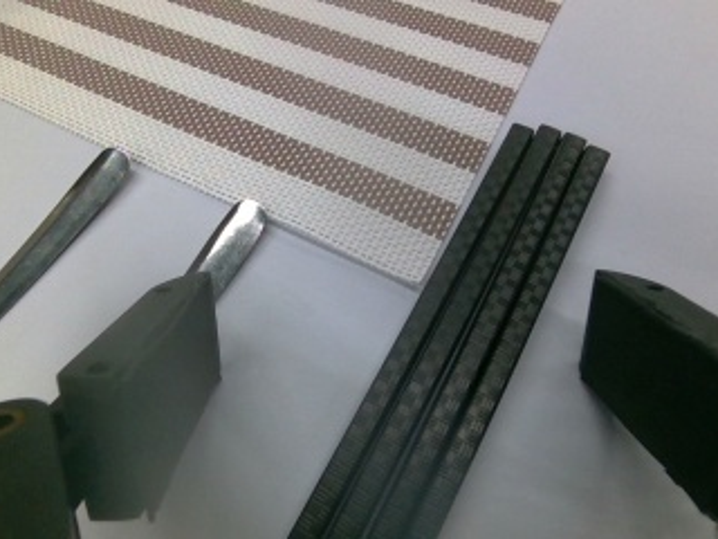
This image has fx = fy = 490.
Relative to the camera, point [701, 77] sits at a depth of 14.2 centimetres.
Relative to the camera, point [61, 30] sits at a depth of 15.7 centimetres.
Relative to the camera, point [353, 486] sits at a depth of 8.8 centimetres.
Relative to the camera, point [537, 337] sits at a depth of 10.5 centimetres.
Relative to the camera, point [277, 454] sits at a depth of 9.4 centimetres.
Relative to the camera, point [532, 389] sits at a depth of 9.9 centimetres.
